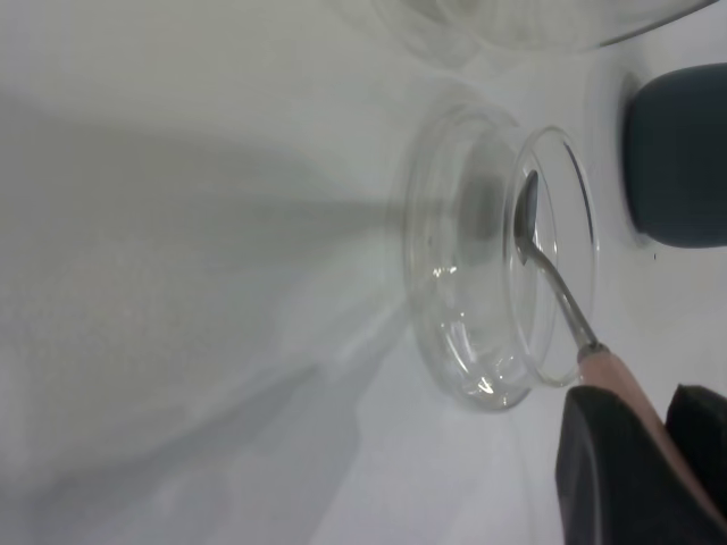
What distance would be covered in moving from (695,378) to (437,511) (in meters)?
0.393

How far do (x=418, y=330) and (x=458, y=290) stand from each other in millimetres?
25

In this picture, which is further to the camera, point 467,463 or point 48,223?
point 467,463

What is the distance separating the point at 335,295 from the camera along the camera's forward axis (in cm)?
15.4

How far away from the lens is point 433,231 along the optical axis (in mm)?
191

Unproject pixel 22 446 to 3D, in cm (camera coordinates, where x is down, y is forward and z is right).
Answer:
(2.3, 9.5, -4.7)

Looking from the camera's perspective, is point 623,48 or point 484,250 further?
point 623,48

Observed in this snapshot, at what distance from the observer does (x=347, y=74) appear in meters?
0.161

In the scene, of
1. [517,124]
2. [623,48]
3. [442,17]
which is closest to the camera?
[442,17]

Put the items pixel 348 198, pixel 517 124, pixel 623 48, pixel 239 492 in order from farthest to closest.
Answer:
pixel 623 48
pixel 517 124
pixel 348 198
pixel 239 492

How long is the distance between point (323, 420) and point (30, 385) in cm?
6.6

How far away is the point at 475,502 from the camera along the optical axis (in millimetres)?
210

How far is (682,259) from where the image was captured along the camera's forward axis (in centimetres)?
48.6

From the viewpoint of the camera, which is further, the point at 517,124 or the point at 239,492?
the point at 517,124

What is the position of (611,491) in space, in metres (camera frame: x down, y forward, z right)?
(0.027, 0.090, 0.031)

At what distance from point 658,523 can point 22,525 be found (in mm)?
82

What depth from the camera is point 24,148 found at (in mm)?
97

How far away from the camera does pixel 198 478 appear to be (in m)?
0.121

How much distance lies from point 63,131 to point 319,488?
87 millimetres

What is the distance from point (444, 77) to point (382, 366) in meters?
0.087

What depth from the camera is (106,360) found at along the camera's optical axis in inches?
4.19

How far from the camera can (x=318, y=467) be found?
14.8 cm

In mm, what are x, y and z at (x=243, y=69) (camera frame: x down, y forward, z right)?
(-40, 133, -24)
